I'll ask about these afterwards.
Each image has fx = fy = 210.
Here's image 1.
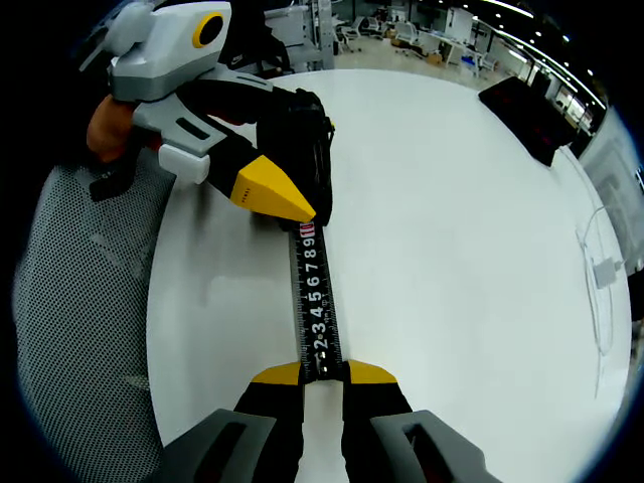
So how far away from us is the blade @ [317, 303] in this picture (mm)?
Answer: In camera coordinates, the blade @ [317, 303] has a depth of 115 mm.
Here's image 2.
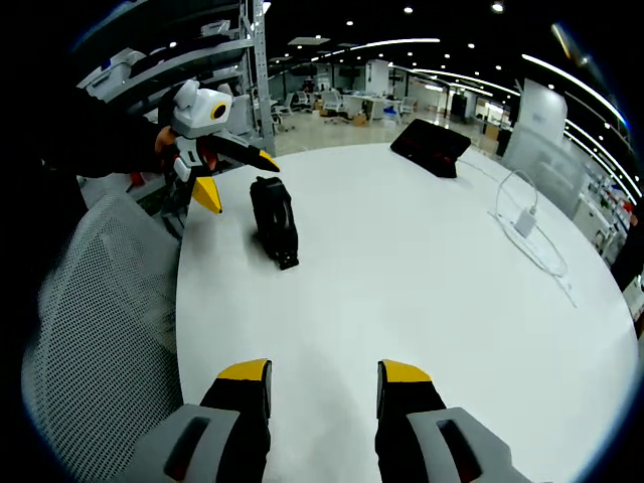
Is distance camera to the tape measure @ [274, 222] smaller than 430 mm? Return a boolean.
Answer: True
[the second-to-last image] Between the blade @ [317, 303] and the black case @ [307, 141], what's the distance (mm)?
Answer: The distance separating the blade @ [317, 303] and the black case @ [307, 141] is roughly 103 mm.
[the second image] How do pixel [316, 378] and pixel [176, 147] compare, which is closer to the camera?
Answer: The nearer to the camera, of pixel [316, 378] and pixel [176, 147], is pixel [316, 378].
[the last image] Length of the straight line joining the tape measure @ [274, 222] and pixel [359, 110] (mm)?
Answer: The tape measure @ [274, 222] and pixel [359, 110] are 4404 mm apart.
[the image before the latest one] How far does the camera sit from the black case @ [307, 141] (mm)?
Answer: The black case @ [307, 141] appears at a camera distance of 127 mm.
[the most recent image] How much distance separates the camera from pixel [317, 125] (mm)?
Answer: The distance between the lens and pixel [317, 125] is 3428 mm.
